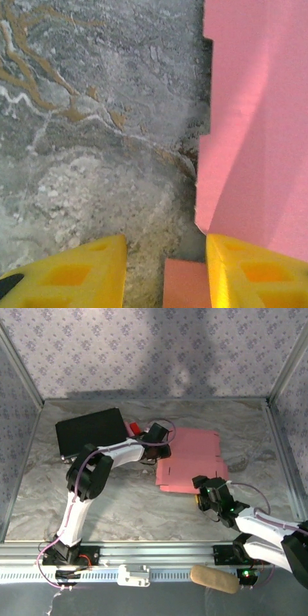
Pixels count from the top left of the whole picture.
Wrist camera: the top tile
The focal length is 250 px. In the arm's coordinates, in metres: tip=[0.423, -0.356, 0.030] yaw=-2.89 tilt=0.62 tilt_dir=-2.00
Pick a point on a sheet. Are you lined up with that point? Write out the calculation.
Sheet: at (281, 114)
Going straight down, the gripper lands at: (157, 242)
Gap right in the image ≈ 0.053 m
Gap up in the image ≈ 0.053 m
Image right, in the arm's axes = (cos(yaw), sin(yaw)) = (cos(-2.89), sin(-2.89)) = (-0.969, -0.249)
Image up, in the arm's axes = (-sin(yaw), cos(yaw)) = (0.249, -0.969)
Move = gap right × image right + gap up × image up = 0.053 × (-0.969, -0.249) + 0.053 × (0.249, -0.969) = (-0.038, -0.065) m
Goal = tip + move = (0.423, -0.356) + (-0.038, -0.065) = (0.385, -0.421) m
Length of the move = √((-0.038)² + (-0.065)²) = 0.075 m
Lined up (within 0.02 m)? 0.075 ≥ 0.02, so no
